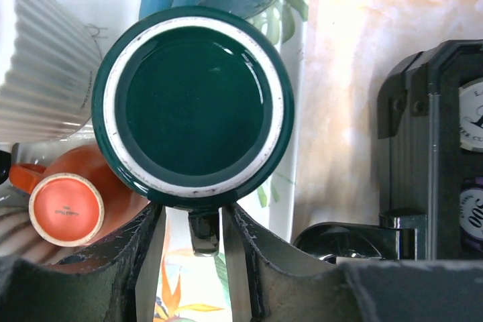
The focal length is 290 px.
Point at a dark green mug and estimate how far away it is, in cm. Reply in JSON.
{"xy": [193, 112], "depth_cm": 11.5}
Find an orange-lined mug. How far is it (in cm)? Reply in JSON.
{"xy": [82, 202], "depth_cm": 14.5}
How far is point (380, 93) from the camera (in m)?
0.181
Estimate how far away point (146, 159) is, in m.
0.113
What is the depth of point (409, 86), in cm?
15.9
